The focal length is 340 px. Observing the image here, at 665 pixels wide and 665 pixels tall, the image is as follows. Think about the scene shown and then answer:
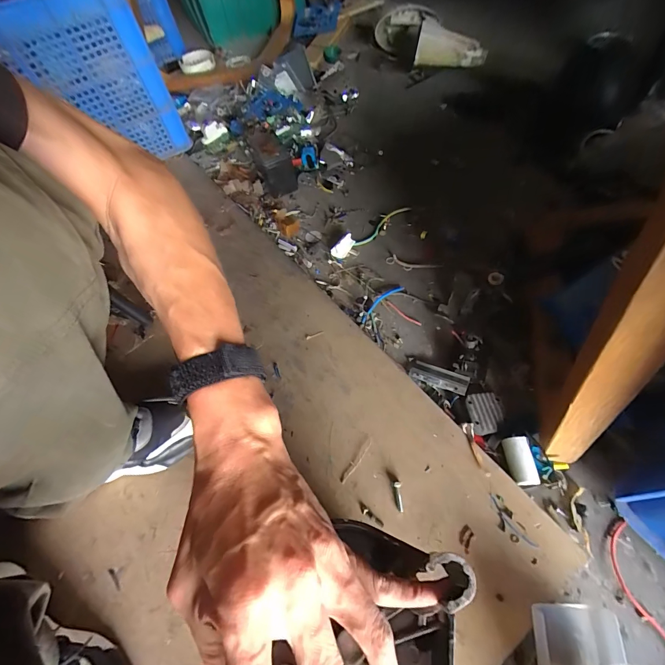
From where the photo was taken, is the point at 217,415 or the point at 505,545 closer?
the point at 217,415

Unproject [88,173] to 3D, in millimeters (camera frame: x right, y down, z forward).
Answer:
(-163, -106, 227)

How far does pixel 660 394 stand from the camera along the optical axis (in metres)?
0.44

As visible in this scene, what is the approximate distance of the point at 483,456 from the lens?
17.82 inches

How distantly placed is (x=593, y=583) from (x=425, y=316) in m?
0.40

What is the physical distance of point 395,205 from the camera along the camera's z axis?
74.6 cm

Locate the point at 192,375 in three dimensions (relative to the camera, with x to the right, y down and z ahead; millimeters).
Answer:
(-90, 27, 219)

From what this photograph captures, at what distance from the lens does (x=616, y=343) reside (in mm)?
296

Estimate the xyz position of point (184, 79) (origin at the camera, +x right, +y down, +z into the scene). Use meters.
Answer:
(-0.575, -0.984, 1.324)

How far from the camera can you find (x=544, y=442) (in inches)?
16.98

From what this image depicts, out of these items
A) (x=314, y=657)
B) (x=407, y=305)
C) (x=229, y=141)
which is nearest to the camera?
(x=314, y=657)

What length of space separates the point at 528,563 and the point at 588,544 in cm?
8.3

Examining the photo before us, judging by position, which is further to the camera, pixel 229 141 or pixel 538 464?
pixel 229 141

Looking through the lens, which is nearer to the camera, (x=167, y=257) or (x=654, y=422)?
(x=167, y=257)

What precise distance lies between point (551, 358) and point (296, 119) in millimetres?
843

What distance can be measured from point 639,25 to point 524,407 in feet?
2.65

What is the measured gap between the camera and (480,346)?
54.6 cm

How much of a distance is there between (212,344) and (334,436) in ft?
1.02

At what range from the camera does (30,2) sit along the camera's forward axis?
0.66 meters

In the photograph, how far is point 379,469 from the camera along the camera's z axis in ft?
1.51

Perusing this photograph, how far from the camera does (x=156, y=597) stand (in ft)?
1.37

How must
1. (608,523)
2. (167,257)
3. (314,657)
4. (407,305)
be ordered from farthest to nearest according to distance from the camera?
(407,305), (608,523), (167,257), (314,657)

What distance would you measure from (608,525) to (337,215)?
2.279 ft
